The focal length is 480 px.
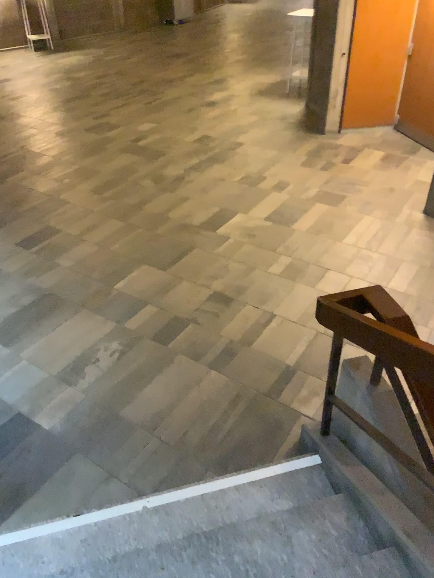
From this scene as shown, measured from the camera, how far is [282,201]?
4.95 metres

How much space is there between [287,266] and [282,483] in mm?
2074

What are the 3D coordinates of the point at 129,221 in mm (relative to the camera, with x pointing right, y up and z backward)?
(-862, 609, -4746)

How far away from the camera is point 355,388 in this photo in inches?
93.3

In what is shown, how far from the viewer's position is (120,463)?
259 centimetres

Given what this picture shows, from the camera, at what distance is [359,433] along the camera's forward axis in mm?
2361

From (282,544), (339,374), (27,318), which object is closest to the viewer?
(282,544)

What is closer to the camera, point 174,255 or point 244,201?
point 174,255

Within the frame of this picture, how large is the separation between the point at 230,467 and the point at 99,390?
0.99 m

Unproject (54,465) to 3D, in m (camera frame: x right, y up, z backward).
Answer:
(-0.87, -0.99, -2.59)

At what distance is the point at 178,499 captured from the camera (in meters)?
2.30

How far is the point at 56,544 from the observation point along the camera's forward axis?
2.13 m

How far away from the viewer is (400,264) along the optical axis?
404 cm

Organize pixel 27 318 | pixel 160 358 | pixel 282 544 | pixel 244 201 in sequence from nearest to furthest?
pixel 282 544
pixel 160 358
pixel 27 318
pixel 244 201

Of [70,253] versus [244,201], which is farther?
[244,201]

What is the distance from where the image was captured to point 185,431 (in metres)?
2.76

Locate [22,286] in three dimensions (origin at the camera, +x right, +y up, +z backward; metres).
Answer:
(-1.58, -0.03, -3.92)

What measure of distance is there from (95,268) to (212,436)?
1.98 m

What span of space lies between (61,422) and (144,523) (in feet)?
2.99

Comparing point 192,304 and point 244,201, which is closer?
point 192,304

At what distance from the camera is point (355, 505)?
6.80 ft

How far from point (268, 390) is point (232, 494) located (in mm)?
804

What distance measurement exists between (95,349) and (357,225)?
107 inches
